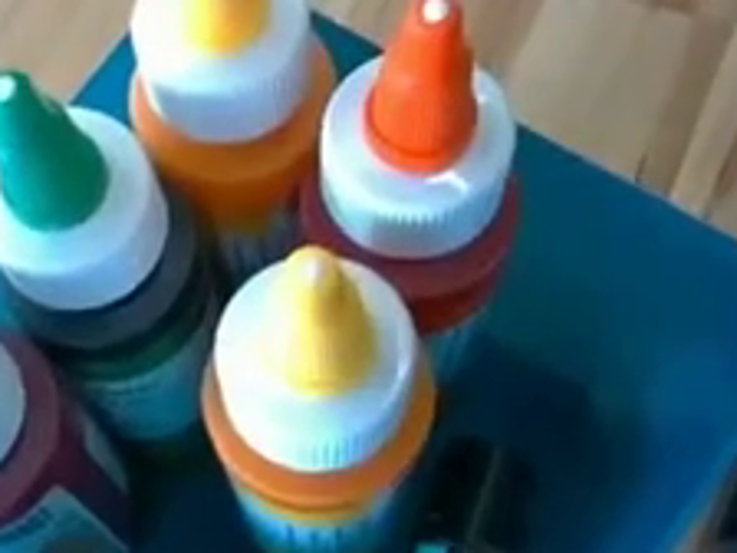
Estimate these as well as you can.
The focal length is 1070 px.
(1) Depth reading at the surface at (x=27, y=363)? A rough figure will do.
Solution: 16 centimeters.
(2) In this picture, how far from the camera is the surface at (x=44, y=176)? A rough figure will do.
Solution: 14 centimeters.
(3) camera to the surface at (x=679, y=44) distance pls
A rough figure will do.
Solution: 28 centimeters.
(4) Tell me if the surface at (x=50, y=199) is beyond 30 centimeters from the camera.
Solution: No.
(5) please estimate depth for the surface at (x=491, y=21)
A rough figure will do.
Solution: 28 centimeters.
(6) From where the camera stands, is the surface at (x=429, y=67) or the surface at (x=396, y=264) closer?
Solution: The surface at (x=429, y=67).
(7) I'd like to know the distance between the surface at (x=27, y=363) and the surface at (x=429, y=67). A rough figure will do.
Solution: 7 centimeters.
